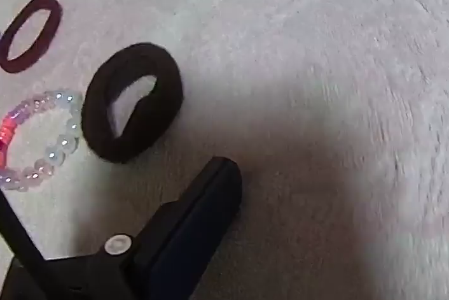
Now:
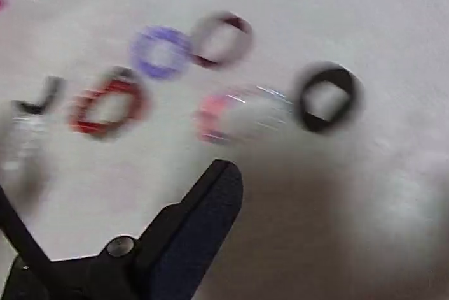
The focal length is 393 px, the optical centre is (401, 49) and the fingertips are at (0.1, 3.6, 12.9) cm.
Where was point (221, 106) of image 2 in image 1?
[17, 126]
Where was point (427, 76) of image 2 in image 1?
[302, 46]
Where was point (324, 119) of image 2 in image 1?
[117, 132]
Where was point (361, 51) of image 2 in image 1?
[200, 19]
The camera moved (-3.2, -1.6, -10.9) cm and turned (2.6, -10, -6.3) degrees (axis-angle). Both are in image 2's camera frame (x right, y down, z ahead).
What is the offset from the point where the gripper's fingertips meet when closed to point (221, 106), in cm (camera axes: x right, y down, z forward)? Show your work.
Same point in image 1: (17, 126)
Lens distortion: too large to triangulate
Depth: about 24.2 cm
Right of the camera: about -12.0 cm
Down from the camera: about 3.8 cm
From the fingertips = (right, down, depth) - fingertips = (-12.0, 3.8, 24.2) - (0.1, 3.6, 12.9) = (-12.1, 0.2, 11.3) cm
Would closing now pinch that exact spot? no
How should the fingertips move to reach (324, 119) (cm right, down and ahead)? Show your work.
Same point in image 1: (117, 132)
Lens distortion: too large to triangulate
Depth: about 23.7 cm
Right of the camera: about -4.8 cm
Down from the camera: about 4.3 cm
From the fingertips = (right, down, depth) - fingertips = (-4.8, 4.3, 23.7) - (0.1, 3.6, 12.9) = (-4.9, 0.7, 10.8) cm
Would closing now pinch that exact spot? no
